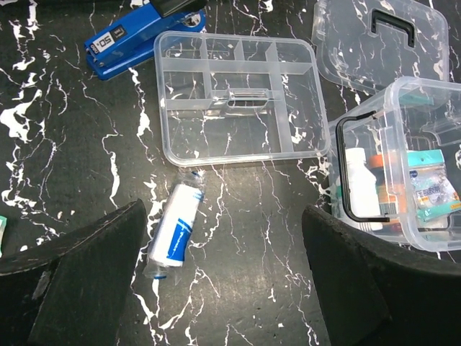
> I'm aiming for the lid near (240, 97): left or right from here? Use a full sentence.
To reach the lid near (240, 97), the hand has to go right.
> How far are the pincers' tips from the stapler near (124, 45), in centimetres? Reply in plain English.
Straight-line range from the fingertips to the stapler near (124, 45): 23.3 centimetres.
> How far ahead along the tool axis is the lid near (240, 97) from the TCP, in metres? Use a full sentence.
Along where the gripper points, the separation between its tips and the lid near (240, 97) is 0.196 metres.
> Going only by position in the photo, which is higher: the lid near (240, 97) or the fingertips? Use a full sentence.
The lid near (240, 97) is higher in the photo.
